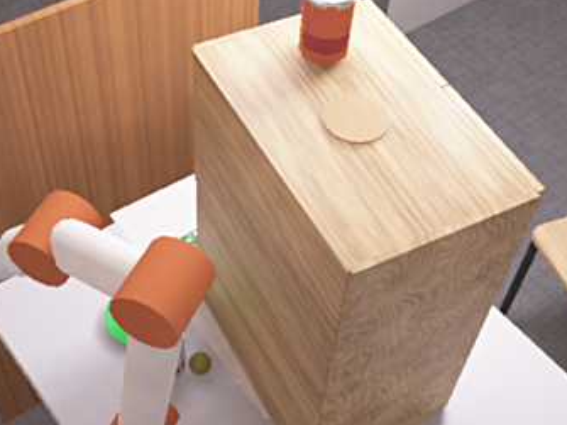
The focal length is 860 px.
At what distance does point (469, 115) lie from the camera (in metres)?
1.20

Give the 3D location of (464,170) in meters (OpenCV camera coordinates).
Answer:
(0.238, -0.056, 1.133)

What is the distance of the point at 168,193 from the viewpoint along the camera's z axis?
1875mm

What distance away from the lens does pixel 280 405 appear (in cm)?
146.9

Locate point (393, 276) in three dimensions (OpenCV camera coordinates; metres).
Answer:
(0.137, 0.080, 1.073)

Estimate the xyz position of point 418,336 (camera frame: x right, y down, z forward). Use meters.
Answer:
(0.197, 0.180, 1.257)

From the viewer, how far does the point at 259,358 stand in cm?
148.3

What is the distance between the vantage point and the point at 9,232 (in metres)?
1.16

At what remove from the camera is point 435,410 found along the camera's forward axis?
5.107 ft

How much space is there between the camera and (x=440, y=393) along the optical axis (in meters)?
1.50

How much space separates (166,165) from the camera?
211.9 cm

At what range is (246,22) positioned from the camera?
1.96m
